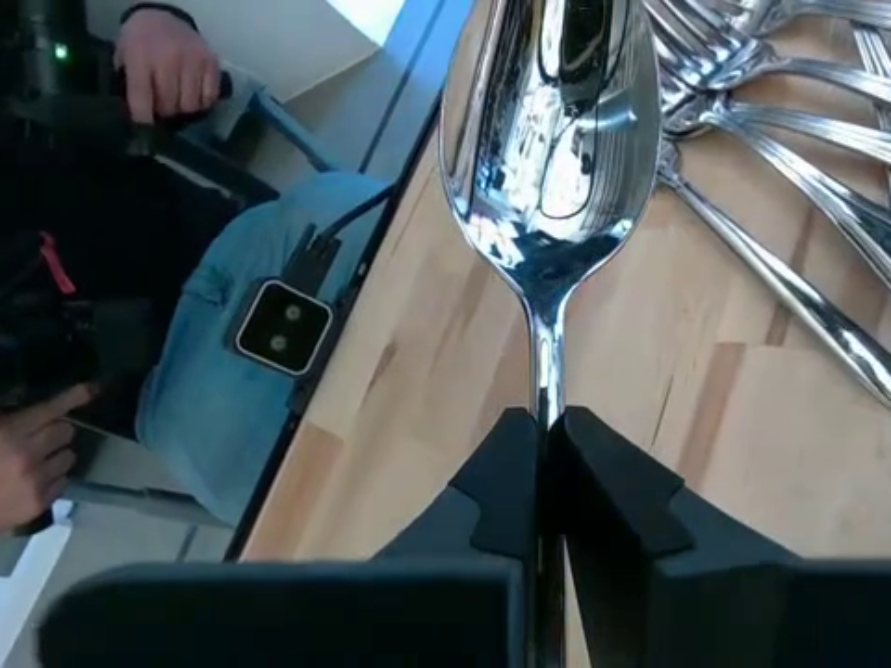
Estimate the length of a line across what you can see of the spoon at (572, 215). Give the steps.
Physical span ≈ 3.3 cm
Edge pixels: (455, 215), (639, 215)
Span in pixels = 639 − 455 = 184 px
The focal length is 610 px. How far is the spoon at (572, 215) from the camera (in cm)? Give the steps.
Depth = focal length × physical span ÷ span in pixels = 610 × 3.3 ÷ 184 = 10.9 cm
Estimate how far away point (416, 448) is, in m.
0.26
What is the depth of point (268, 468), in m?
0.34
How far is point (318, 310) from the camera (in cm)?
34.0
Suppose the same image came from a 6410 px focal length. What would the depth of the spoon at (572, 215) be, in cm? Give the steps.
Depth = focal length × physical span ÷ span in pixels = 6410 × 3.3 ÷ 184 = 115.0 cm
